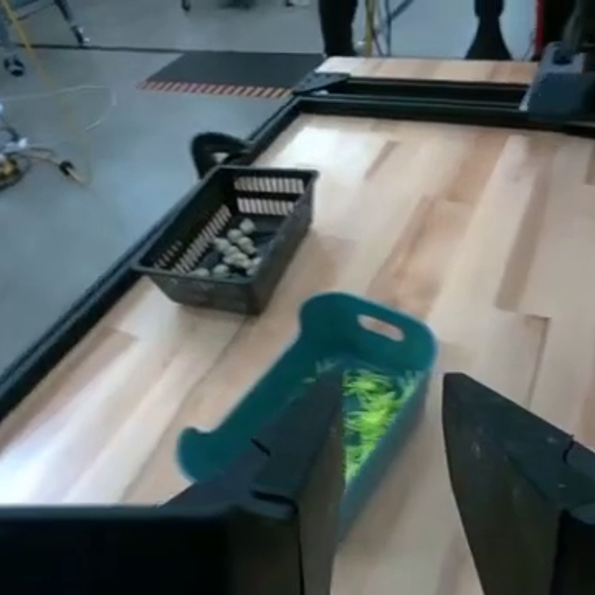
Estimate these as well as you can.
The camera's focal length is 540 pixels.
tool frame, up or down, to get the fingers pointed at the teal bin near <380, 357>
Go down.
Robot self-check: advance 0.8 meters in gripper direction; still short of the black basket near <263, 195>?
no
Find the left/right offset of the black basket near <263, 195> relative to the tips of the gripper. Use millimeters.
It comes to 93 millimeters to the left.
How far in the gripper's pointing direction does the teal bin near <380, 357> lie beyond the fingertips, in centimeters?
The teal bin near <380, 357> is 24.0 centimeters ahead.
